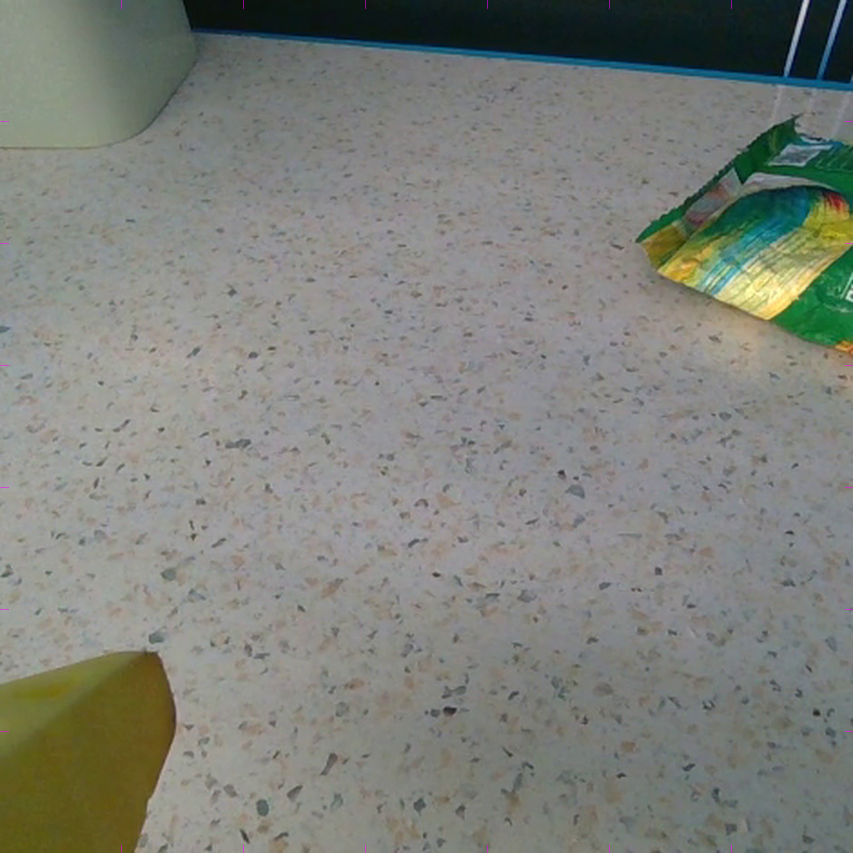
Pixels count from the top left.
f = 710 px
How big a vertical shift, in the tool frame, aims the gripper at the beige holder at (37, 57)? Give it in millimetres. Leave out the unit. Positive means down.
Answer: -80
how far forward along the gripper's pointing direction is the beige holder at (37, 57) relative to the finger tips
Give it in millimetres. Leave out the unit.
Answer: 265
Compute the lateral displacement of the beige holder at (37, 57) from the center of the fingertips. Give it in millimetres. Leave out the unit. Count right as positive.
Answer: -202
